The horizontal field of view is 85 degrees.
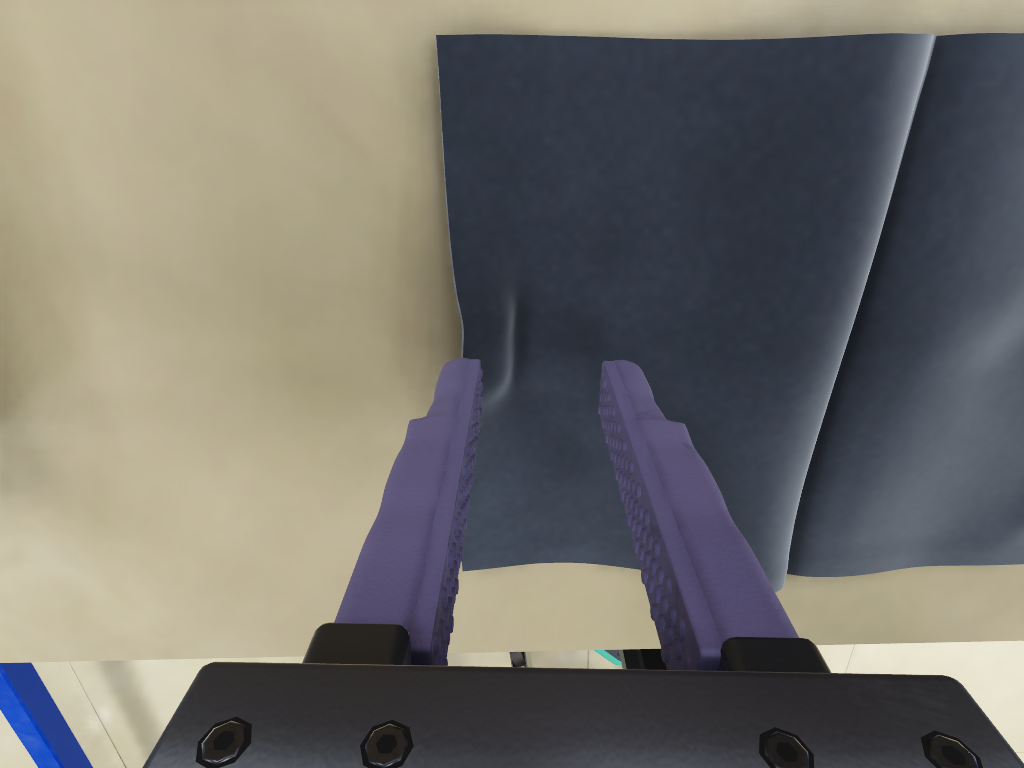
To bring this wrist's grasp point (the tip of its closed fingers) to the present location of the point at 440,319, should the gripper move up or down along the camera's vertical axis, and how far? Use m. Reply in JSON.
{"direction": "up", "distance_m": 0.023}

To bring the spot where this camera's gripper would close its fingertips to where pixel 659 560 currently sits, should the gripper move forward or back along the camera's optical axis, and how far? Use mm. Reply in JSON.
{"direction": "back", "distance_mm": 72}

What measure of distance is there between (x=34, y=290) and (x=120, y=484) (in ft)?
0.27

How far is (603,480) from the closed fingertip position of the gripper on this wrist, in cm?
7.4

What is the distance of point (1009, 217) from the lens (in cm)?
17.4

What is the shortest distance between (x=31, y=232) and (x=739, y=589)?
0.23 meters

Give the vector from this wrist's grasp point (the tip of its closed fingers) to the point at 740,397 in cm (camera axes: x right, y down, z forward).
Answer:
(7.1, 0.4, 2.7)

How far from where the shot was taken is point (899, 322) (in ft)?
0.62

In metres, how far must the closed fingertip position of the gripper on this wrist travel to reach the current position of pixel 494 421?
0.05

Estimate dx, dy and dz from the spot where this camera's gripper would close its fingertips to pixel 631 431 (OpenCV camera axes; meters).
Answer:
(0.018, 0.010, -0.042)

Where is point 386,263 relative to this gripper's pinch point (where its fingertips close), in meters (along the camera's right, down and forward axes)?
(-0.051, -0.041, 0.022)

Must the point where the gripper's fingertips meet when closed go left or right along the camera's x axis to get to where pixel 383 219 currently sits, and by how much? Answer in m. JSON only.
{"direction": "left", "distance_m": 0.051}

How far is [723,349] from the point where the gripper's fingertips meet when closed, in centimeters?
6.9

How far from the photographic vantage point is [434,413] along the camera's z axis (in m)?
0.13

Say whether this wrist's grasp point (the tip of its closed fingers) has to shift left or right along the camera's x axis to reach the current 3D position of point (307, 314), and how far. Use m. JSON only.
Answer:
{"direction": "left", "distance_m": 0.081}

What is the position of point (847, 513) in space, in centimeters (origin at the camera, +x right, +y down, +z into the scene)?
(13.5, 5.2, 22.5)

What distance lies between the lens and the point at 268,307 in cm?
19.7

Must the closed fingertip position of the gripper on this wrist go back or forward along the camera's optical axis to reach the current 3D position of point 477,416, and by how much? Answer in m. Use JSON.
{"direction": "back", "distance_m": 0.021}

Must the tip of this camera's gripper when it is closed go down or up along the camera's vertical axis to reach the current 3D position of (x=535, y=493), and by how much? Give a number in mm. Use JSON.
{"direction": "down", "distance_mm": 45}

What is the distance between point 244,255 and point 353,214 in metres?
0.04
